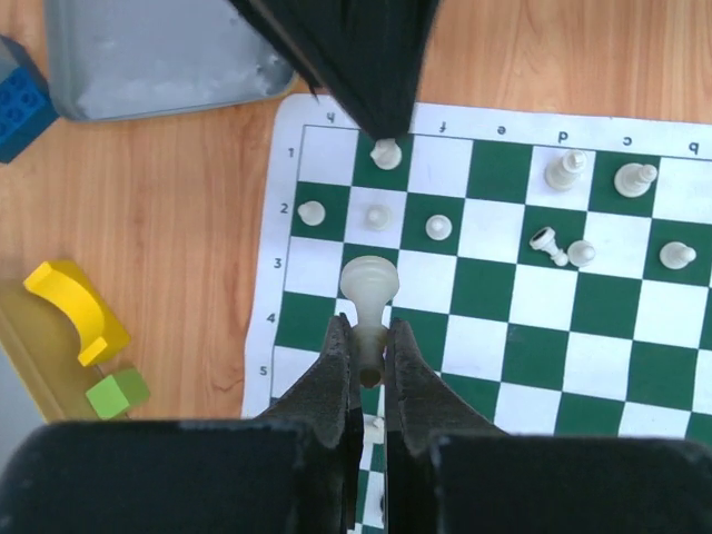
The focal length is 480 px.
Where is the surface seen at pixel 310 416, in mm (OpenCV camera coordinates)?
(-7, 24, 77)

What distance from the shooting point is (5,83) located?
1.149 feet

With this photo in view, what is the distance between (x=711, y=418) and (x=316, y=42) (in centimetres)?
30.2

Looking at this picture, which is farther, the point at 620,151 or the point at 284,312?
the point at 284,312

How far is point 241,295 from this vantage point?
0.335 m

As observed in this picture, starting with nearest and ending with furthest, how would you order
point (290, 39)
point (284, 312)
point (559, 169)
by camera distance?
point (290, 39) < point (559, 169) < point (284, 312)

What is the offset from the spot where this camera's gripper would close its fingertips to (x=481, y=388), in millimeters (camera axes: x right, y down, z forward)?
(73, 58, 150)

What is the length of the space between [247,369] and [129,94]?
21.3 centimetres

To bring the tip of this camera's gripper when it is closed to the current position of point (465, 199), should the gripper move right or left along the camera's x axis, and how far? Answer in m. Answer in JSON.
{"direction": "right", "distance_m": 0.063}

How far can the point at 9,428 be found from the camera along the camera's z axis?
1.237ft

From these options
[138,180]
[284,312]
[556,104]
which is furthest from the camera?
[138,180]

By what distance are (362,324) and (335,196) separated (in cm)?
19.3

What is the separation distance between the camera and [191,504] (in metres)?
0.031

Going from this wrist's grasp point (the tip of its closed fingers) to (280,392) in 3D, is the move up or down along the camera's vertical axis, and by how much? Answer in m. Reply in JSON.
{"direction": "down", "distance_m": 0.066}

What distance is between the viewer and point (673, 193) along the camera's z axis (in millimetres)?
274

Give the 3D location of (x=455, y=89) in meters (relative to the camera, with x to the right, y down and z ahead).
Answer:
(0.063, -0.112, 0.303)

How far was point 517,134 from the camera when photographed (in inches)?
11.56

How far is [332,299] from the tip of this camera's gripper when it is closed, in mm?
172

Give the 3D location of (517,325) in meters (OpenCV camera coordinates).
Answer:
(0.101, 0.036, 0.294)

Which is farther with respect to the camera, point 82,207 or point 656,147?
point 82,207

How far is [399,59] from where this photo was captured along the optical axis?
132 mm

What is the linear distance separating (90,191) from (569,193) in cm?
33.1

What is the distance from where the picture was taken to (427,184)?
0.306 meters

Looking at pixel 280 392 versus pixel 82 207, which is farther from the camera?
pixel 82 207

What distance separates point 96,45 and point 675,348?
43.9 centimetres

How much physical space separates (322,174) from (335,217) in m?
0.030

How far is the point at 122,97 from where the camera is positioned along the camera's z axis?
35.1cm
